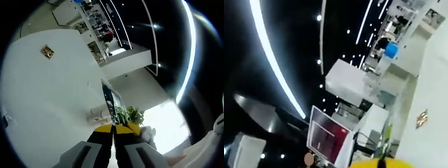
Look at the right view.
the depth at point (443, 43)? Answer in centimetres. 48.5 centimetres
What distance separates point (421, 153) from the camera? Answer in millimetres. 290 millimetres
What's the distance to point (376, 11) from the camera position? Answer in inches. 195.7 inches
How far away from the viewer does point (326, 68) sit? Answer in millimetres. 5279 millimetres
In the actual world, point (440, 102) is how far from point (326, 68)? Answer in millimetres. 5047 millimetres
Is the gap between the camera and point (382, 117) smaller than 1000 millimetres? no
